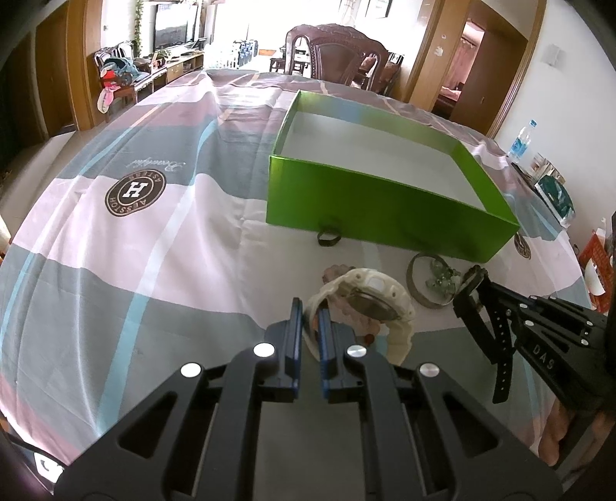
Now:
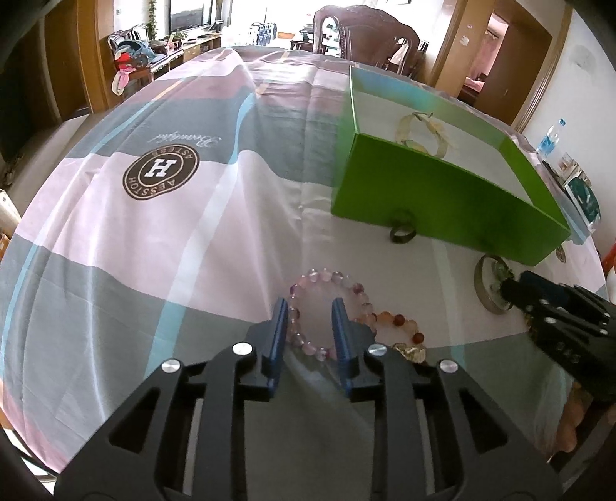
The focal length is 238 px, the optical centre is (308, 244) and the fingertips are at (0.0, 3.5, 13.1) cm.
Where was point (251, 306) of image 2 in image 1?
[196, 295]
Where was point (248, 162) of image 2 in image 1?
[201, 184]
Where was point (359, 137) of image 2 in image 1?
[273, 162]
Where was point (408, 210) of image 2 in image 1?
[335, 218]
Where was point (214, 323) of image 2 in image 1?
[168, 309]
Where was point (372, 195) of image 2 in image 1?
[296, 207]
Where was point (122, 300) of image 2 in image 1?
[102, 293]
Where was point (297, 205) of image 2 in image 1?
[240, 218]
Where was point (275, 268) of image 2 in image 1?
[217, 266]
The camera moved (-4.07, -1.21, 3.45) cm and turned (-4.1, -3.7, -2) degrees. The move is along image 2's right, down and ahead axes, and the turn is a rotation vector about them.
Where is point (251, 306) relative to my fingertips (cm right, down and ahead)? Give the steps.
Match in image 1: (196, 295)
Lens distortion: too large to triangulate
Depth by eye ~ 13.5 cm
Right of the camera ~ -3.4 cm
Down from the camera ~ 3.7 cm
Offset = (right, down, depth) - fingertips = (-3.4, 3.7, 13.5) - (0.0, 3.5, 13.1) = (-3.4, 0.2, 0.4) cm
Between the fingers? maybe
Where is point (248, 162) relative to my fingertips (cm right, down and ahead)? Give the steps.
Match in image 1: (201, 184)
Lens distortion: too large to triangulate
Depth by eye ~ 17.4 cm
Right of the camera ~ -4.7 cm
Down from the camera ~ -6.4 cm
Offset = (right, down, depth) - fingertips = (-4.7, -6.4, 17.4) - (0.0, 3.5, 13.1) = (-4.7, -9.9, 4.3) cm
Between the fingers? no
